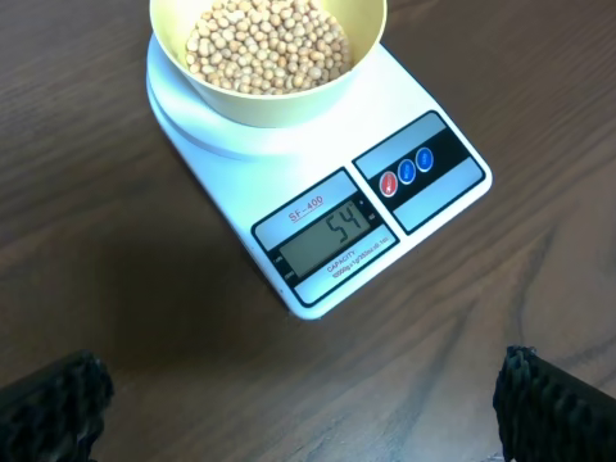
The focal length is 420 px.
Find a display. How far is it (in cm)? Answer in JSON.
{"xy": [333, 232], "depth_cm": 23.8}
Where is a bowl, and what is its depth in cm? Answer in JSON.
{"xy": [270, 111], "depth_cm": 21.4}
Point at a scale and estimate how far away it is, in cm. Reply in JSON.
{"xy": [335, 190], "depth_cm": 24.4}
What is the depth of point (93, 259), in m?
0.244
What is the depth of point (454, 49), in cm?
31.1
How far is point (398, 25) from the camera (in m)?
0.316
